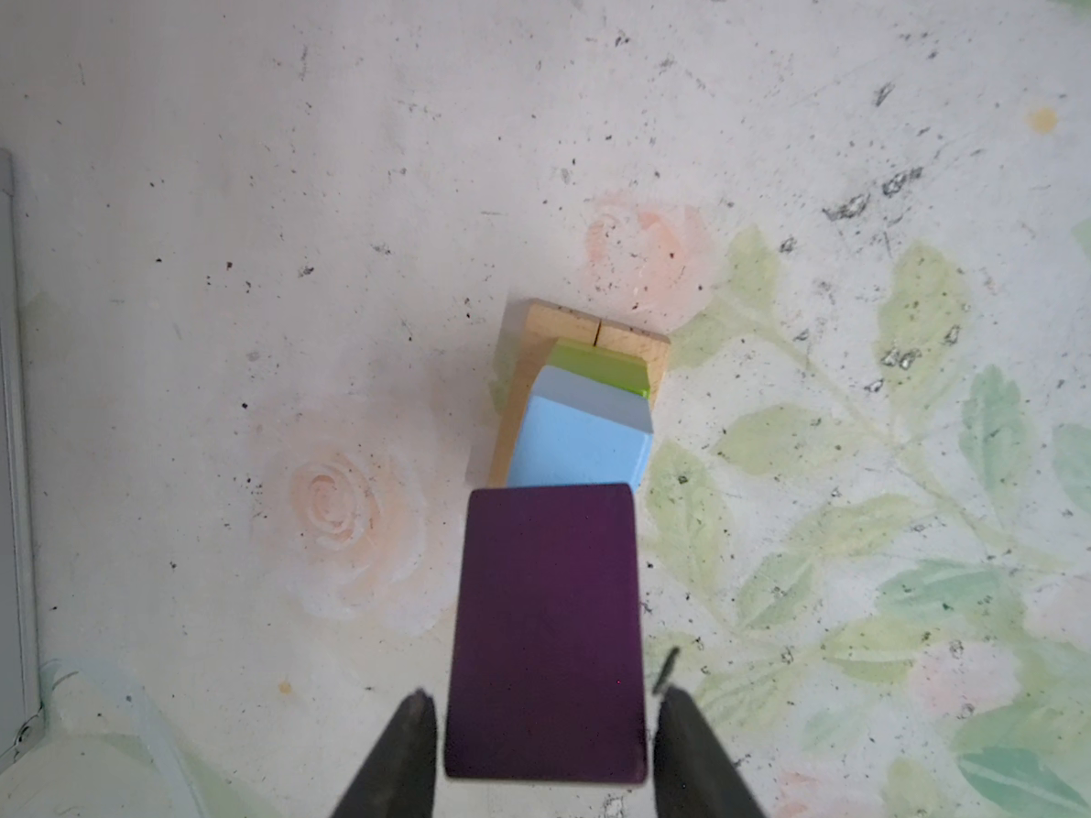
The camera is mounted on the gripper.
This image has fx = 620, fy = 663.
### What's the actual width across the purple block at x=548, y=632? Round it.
Approximately 3 centimeters

